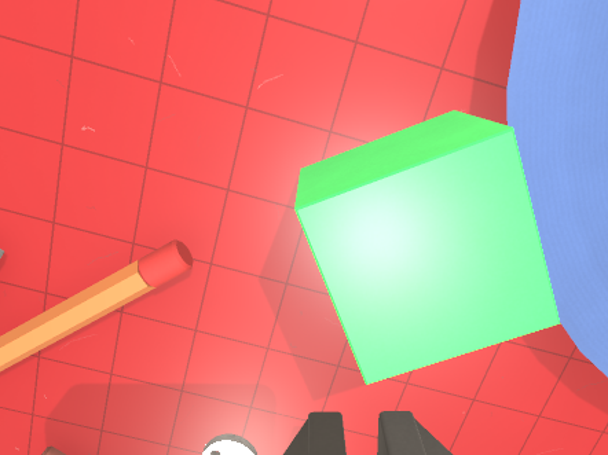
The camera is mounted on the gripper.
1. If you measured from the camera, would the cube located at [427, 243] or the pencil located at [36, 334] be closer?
cube
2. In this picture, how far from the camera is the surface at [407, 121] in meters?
0.153
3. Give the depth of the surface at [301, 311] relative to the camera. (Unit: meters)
0.172
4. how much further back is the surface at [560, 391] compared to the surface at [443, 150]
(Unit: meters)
0.069
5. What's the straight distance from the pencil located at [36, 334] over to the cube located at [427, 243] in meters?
0.130
